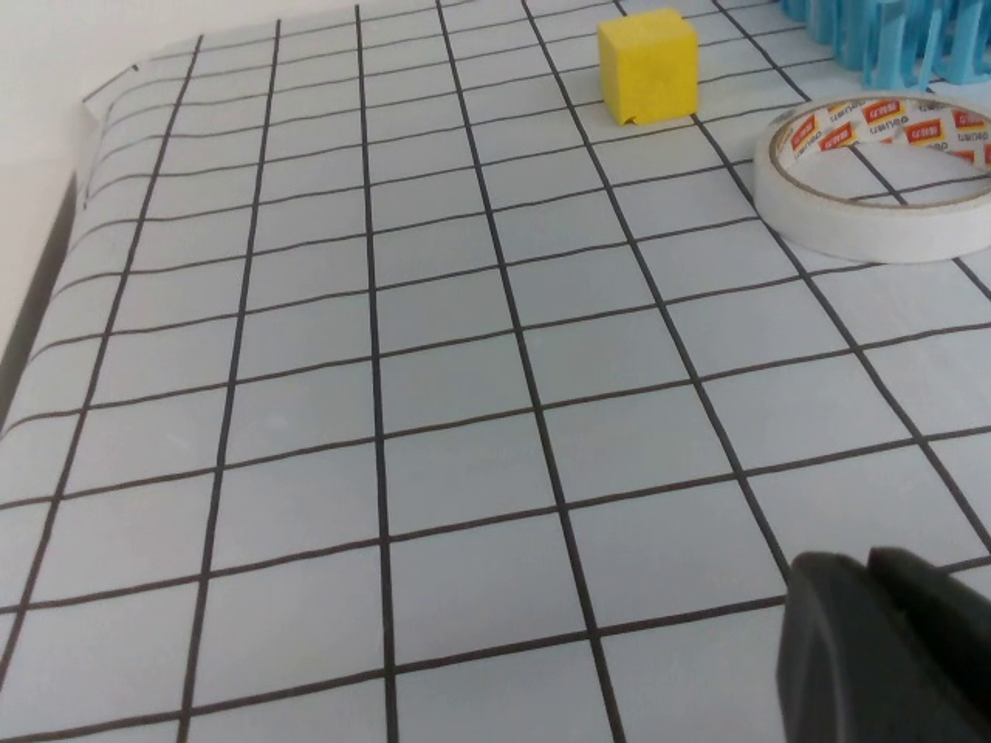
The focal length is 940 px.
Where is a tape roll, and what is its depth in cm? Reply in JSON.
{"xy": [858, 231], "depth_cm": 32.5}
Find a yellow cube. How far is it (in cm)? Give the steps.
Position in the image: (648, 50)
Opposite edges: (602, 70), (697, 63)
Size in the image = √((697 − 602)² + (70 − 63)²) = 95 px
Real size ≈ 4.4 cm
Depth = focal length × real size / size in the image = 940 × 4.4 / 95 = 43.5 cm
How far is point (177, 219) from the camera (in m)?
0.42
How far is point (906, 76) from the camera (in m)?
0.42
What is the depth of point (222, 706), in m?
0.23
